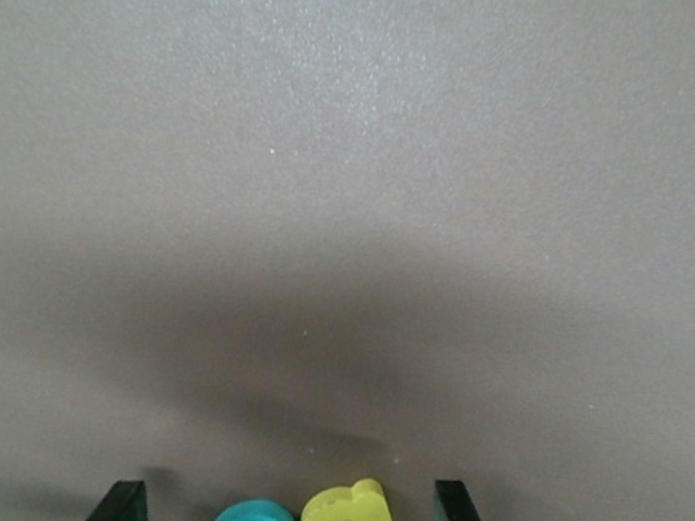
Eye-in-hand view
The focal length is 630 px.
- the point at 245,336 z distance from camera: 158 mm
- the point at 45,269 depth value: 154 mm
- the point at 45,269 / the point at 303,142 distance: 72 mm
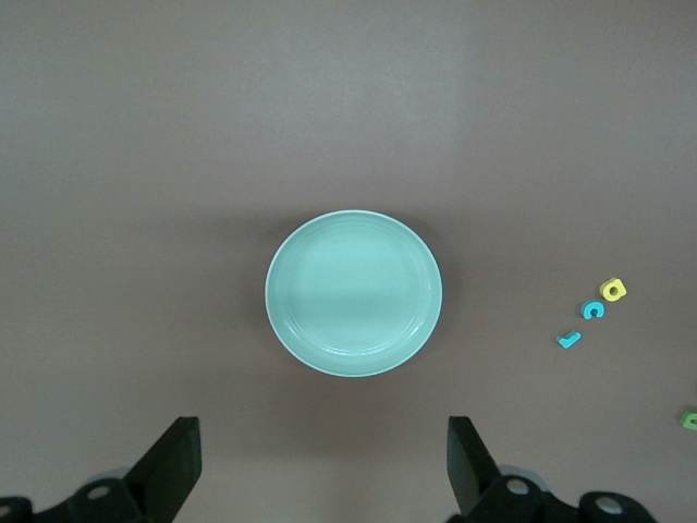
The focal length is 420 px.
- the point at 485,495 z distance from camera: 105 mm
- the point at 122,348 depth value: 514 mm
- the point at 515,125 / the point at 125,204 distance: 435 mm
